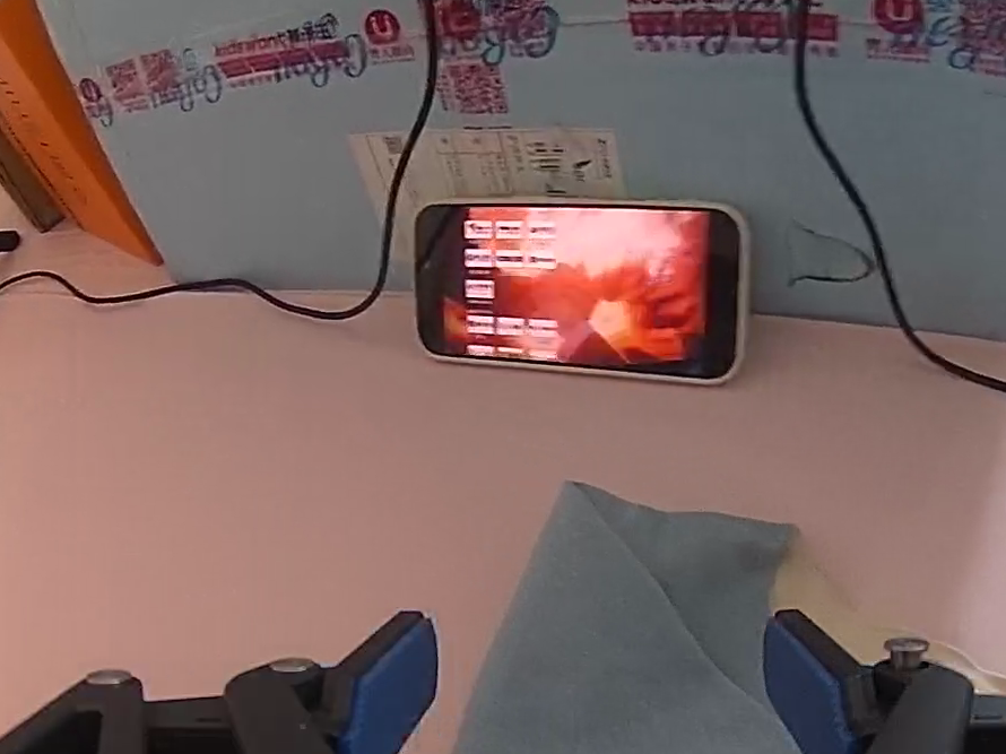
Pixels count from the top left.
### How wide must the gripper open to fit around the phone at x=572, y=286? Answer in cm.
7.1 centimeters

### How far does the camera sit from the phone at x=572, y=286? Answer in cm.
34.8 centimeters

